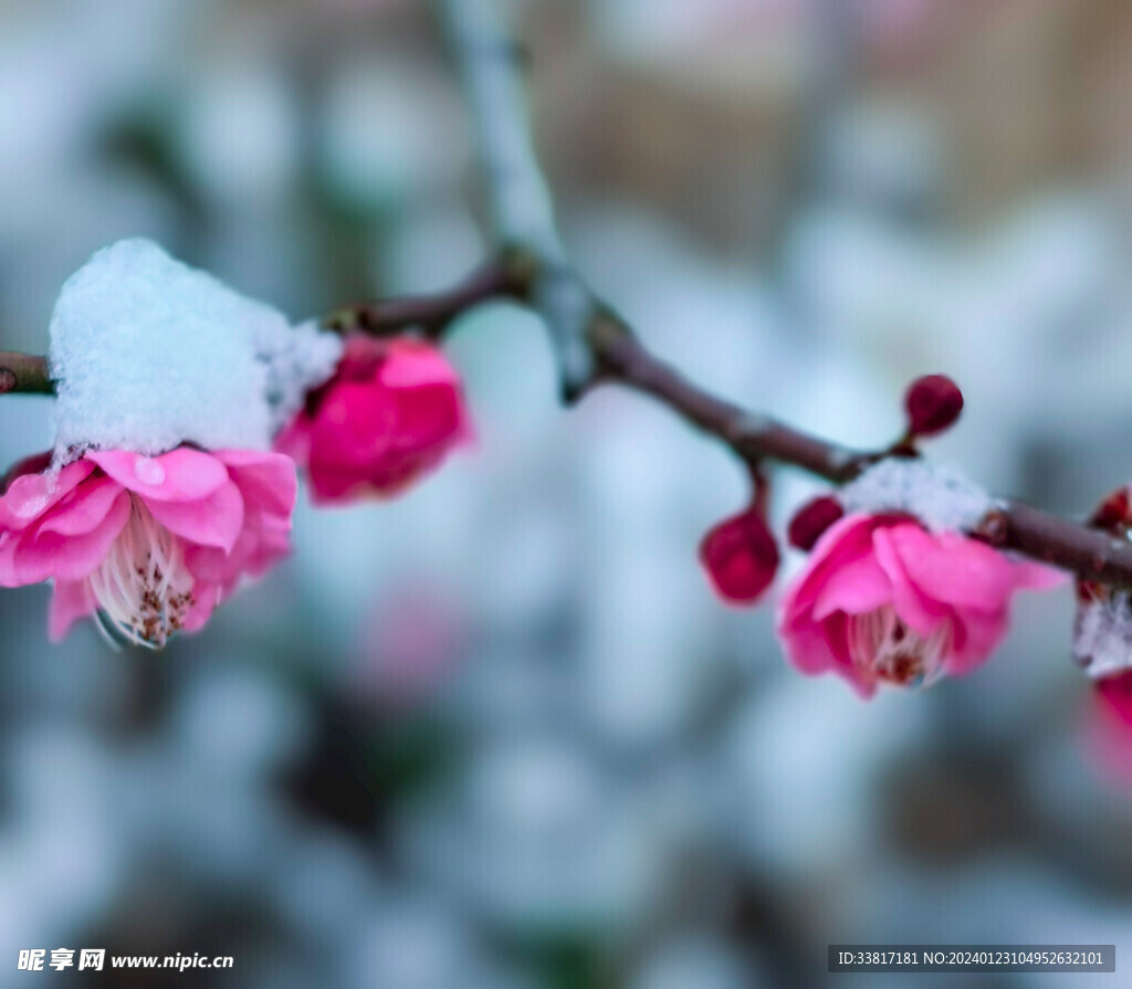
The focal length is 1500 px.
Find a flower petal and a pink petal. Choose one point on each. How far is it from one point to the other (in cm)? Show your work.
Flower petal: pixel (164, 473), depth ~ 11.4 cm
Pink petal: pixel (956, 569), depth ~ 12.0 cm
Difference in the image plane ~ 6.2 cm
Depth difference = 12.0 - 11.4 = 0.6 cm
Distance = sqrt(difference in the image plane**2 + depth difference**2) = sqrt(6.2**2 + 0.6**2) = 6.2 cm
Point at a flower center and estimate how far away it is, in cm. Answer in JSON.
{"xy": [143, 581], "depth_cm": 12.9}
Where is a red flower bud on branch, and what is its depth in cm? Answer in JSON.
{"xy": [741, 557], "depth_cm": 13.9}
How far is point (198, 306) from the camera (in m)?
0.131
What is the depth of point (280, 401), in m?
0.132
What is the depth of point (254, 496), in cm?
12.0
